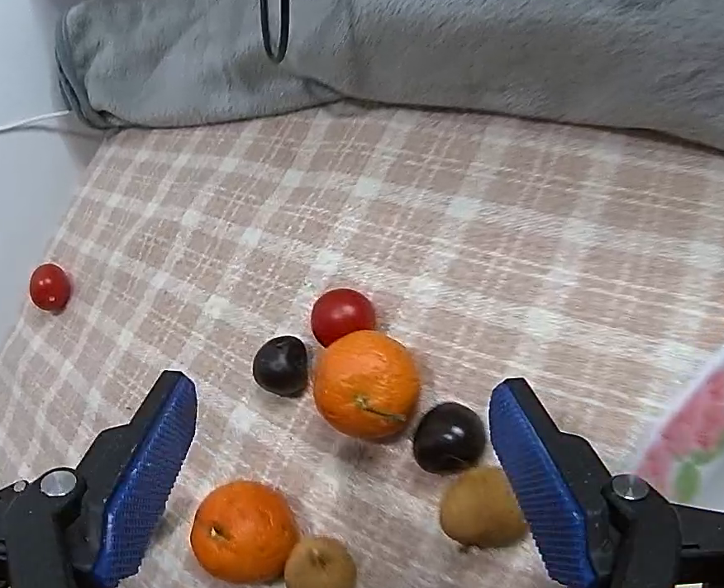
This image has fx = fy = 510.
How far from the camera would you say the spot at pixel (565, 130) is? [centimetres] 19.8 centimetres
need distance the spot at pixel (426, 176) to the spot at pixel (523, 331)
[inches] 3.3 inches
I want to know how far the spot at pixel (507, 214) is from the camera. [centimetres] 19.7 centimetres
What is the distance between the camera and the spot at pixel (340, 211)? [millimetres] 234 millimetres
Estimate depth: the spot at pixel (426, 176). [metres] 0.220 metres
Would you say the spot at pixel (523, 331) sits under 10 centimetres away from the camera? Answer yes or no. no
